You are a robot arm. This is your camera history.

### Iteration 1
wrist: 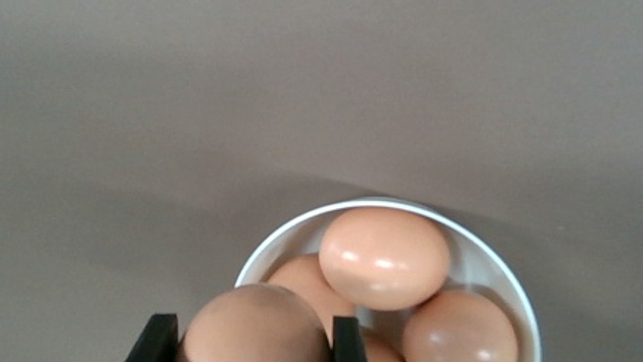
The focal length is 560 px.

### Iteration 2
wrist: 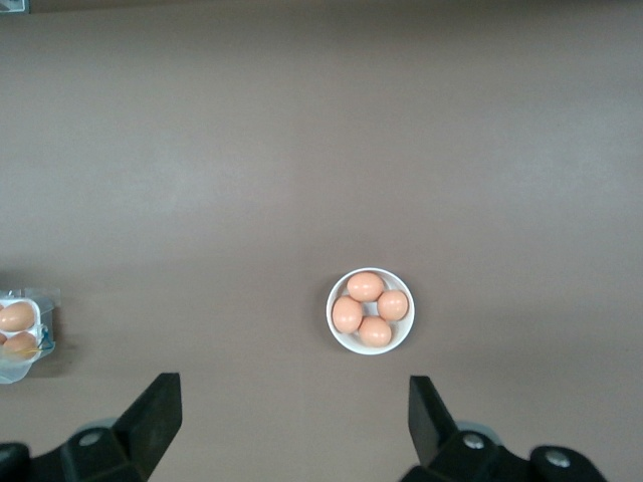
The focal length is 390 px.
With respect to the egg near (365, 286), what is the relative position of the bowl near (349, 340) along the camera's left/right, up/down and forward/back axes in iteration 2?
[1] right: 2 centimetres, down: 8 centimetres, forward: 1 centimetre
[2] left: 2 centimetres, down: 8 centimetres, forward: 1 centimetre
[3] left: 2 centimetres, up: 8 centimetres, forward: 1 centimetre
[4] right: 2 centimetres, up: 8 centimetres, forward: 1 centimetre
[2] left: 2 centimetres, down: 8 centimetres, forward: 1 centimetre
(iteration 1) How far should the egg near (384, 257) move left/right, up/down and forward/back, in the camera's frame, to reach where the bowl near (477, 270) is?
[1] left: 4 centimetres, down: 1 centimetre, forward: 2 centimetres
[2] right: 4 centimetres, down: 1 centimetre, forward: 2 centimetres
[2] right: 4 centimetres, down: 1 centimetre, forward: 2 centimetres
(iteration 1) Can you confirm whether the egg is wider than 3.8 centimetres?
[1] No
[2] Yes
[2] Yes
